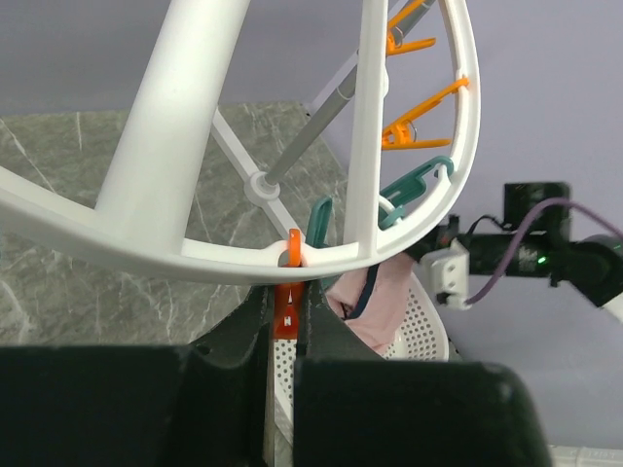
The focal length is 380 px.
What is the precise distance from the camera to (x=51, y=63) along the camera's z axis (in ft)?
1.483

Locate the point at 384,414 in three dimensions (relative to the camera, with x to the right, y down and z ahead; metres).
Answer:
(0.006, 0.014, 0.030)

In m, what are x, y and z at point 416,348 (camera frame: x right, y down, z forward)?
(0.189, 0.202, 0.679)

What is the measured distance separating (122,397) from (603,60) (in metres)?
0.748

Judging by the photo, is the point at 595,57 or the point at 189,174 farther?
the point at 595,57

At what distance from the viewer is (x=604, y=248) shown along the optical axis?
0.409 meters

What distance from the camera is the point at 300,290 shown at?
12.3cm

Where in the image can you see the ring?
[147,165]

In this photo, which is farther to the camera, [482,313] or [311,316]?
[482,313]

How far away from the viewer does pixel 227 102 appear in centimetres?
72.4

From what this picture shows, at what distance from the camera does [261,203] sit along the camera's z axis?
2.125ft

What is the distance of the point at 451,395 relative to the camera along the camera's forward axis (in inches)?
1.21

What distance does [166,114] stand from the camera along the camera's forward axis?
0.118m

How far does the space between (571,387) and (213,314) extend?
68.9 cm

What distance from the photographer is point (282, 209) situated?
0.658 m

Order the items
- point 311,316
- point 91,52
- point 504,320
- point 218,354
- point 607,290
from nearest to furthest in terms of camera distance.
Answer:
point 218,354
point 311,316
point 607,290
point 91,52
point 504,320

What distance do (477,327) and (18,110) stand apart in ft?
2.868

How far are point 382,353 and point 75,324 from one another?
45.5 centimetres

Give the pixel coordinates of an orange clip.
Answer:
[287, 313]
